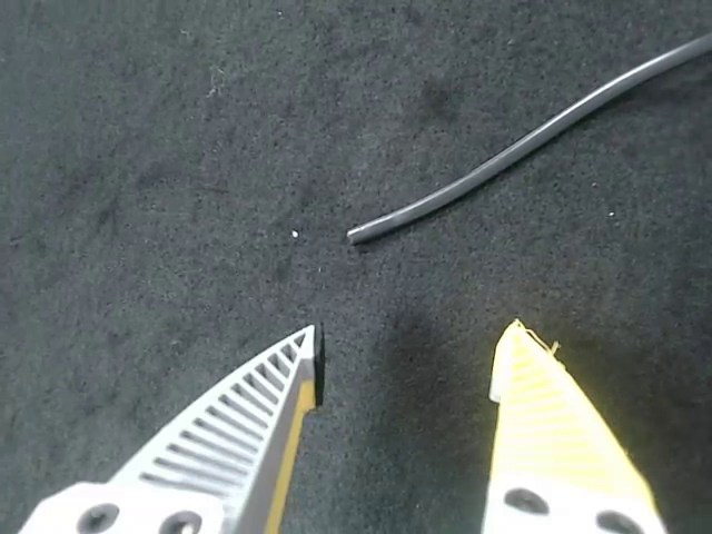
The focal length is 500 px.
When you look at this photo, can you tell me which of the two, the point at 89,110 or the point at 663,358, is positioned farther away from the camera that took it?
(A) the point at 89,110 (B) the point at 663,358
A
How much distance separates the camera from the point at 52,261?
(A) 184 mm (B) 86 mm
A
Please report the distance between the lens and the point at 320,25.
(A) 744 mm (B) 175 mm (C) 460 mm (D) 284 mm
B
